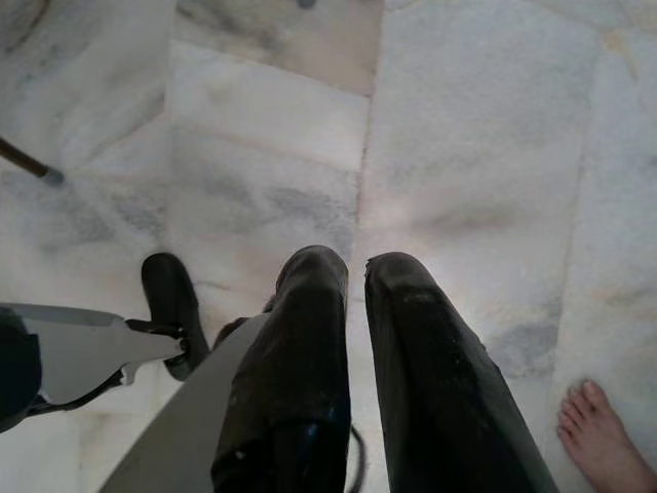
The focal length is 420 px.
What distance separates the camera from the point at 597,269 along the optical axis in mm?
631

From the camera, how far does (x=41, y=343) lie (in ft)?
1.07

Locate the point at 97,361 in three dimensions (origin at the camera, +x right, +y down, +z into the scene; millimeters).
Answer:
(-217, 110, 387)

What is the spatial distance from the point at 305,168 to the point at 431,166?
192 mm

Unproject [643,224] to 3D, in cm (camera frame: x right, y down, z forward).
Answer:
(48.3, -3.0, 62.9)

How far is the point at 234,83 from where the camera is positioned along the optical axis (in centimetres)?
62.6

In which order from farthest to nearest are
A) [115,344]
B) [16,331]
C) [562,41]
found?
[562,41] → [115,344] → [16,331]

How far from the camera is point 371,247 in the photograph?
0.63 metres

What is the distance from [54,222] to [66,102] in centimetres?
18.6

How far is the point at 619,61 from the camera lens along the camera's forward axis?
2.042 ft

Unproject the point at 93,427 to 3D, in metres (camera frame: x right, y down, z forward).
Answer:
(-0.368, 0.289, 0.646)

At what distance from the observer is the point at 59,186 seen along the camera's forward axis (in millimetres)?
635

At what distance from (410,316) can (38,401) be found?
0.39 metres

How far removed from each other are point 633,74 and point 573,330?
0.40m

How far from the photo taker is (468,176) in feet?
2.06

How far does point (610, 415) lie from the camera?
616mm

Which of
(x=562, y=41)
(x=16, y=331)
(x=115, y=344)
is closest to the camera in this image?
(x=16, y=331)

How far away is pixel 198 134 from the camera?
629 millimetres

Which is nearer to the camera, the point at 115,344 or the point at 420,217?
the point at 115,344

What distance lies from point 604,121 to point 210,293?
2.154ft

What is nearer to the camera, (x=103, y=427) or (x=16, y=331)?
(x=16, y=331)

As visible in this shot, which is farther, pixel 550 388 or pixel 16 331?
pixel 550 388

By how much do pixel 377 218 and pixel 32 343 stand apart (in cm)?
45.0
